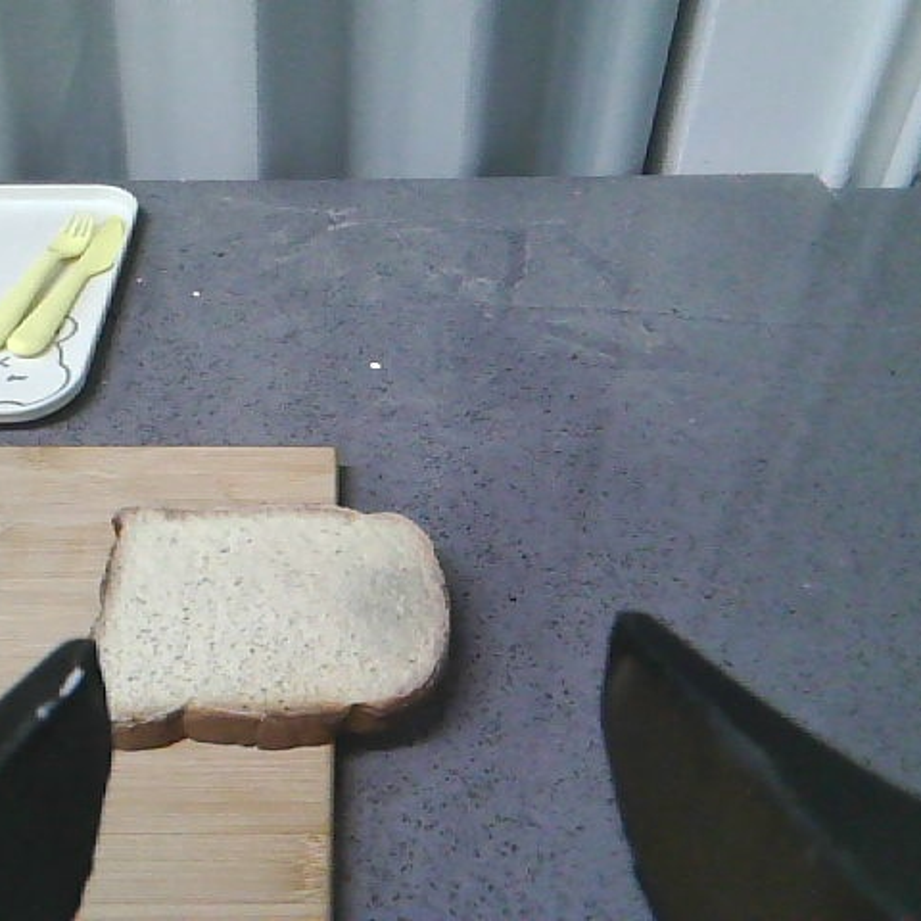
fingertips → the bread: 0.25 meters
